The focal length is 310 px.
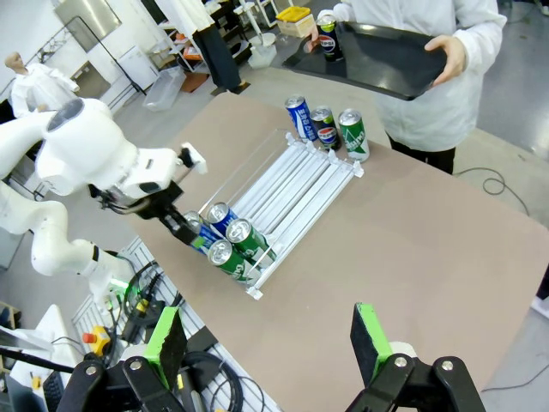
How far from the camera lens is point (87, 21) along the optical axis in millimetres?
2951

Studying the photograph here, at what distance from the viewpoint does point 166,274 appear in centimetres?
88.9

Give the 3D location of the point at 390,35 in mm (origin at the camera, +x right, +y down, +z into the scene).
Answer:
(259, -386, 560)

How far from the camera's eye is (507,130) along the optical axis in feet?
4.70

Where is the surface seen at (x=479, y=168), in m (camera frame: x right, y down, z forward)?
(1.153, -0.260, 1.447)

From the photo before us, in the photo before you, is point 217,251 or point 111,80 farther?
point 111,80

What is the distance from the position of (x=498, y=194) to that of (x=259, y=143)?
126.2 cm

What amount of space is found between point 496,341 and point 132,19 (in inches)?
181.70

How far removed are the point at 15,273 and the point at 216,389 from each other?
4151mm

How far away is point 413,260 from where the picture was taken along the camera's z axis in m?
0.56

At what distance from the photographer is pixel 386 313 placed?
1.758 ft

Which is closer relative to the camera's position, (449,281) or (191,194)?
(449,281)

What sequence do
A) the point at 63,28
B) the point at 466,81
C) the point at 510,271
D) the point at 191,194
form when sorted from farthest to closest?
the point at 63,28, the point at 191,194, the point at 466,81, the point at 510,271

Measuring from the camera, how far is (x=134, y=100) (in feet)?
12.78

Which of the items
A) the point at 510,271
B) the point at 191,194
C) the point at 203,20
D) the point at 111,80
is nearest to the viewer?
the point at 510,271

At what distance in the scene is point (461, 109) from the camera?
2.137ft

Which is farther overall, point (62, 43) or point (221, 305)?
point (62, 43)

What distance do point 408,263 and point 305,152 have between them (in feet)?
1.37

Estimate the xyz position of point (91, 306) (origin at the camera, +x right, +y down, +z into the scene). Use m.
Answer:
(-0.631, 0.322, 0.953)

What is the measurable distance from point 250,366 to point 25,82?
2635 mm

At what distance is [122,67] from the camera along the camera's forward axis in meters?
3.39

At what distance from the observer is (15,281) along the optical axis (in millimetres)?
3011

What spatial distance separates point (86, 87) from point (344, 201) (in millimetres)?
4110
